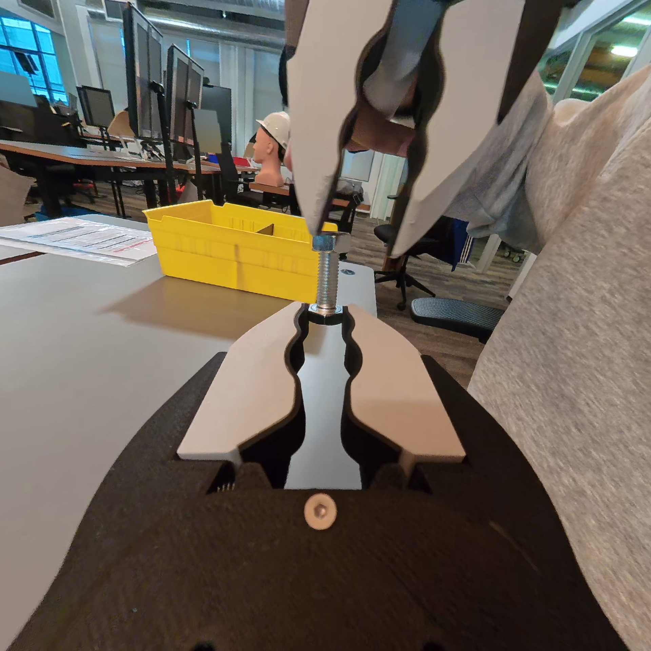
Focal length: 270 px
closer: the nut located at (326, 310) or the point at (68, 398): the nut located at (326, 310)
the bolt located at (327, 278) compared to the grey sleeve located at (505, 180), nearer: the bolt
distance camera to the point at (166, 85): 106.1 centimetres
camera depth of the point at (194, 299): 41.8 centimetres
